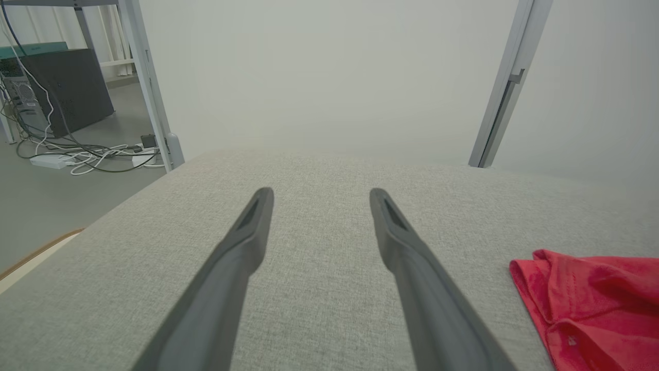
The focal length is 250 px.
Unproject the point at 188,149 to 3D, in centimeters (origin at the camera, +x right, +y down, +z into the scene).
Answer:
(-54.7, -9.8, 97.9)

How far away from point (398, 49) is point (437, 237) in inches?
21.37

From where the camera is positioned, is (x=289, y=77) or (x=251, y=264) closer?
(x=251, y=264)

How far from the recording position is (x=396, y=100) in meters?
0.703

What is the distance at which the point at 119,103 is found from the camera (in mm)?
2237

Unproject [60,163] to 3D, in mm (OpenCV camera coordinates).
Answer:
(-1435, -61, 1292)

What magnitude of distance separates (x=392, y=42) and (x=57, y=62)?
2.002m

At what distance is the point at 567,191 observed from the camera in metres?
0.368

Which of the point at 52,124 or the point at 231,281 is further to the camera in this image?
the point at 52,124

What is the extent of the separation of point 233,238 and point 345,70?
2.286 ft

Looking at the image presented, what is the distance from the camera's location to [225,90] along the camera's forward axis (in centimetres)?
81.2

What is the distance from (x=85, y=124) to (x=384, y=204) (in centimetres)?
233.5

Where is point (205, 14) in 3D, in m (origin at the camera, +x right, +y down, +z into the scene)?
(-0.351, -0.456, 0.710)

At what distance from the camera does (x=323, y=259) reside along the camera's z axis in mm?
238

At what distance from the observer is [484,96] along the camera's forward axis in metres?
0.651

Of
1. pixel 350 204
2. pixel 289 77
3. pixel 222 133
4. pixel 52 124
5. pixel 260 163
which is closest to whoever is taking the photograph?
pixel 350 204

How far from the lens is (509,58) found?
600 mm

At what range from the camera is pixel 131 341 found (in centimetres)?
17.5

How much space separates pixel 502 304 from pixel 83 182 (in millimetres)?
1609

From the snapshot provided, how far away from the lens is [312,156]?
457mm

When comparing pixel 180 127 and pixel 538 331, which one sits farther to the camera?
pixel 180 127

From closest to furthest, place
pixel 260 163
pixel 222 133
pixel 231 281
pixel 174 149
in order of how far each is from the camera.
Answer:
1. pixel 231 281
2. pixel 260 163
3. pixel 222 133
4. pixel 174 149

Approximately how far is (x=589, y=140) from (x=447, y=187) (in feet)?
1.955
